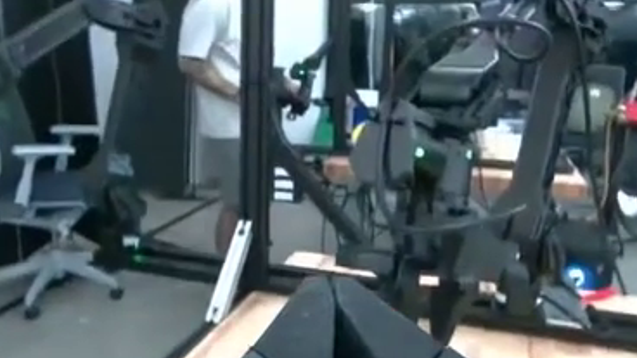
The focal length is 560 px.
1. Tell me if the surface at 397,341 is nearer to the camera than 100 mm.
yes
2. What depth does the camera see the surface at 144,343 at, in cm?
That's 241.7 cm.
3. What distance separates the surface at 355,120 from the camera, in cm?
209.1 cm, roughly.
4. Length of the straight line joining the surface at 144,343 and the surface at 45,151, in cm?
Looks like 99.8 cm.
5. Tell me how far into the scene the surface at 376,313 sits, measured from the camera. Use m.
I'd say 0.087 m.
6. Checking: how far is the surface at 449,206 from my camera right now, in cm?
Somewhere near 52.2 cm.
